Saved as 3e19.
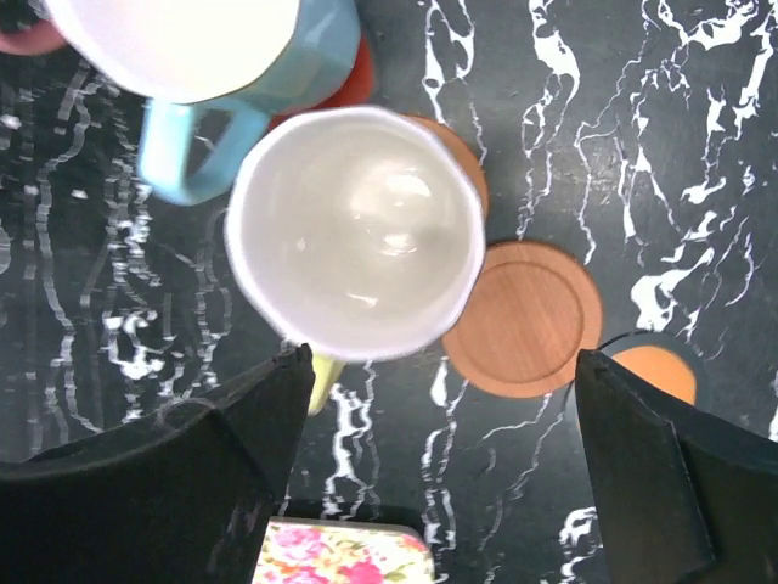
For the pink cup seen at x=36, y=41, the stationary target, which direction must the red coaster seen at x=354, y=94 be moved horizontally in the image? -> left
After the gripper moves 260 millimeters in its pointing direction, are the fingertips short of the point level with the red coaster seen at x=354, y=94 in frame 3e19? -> no
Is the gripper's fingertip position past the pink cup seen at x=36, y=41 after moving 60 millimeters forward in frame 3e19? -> no
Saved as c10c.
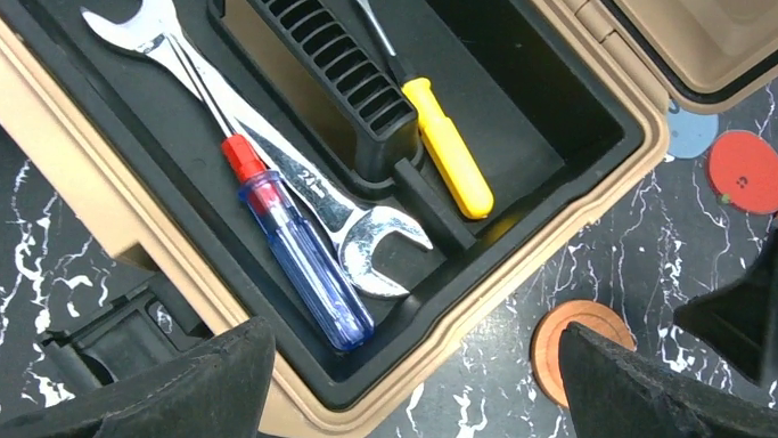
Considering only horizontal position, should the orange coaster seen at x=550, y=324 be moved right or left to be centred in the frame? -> left
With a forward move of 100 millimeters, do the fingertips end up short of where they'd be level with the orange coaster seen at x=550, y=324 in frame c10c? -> yes
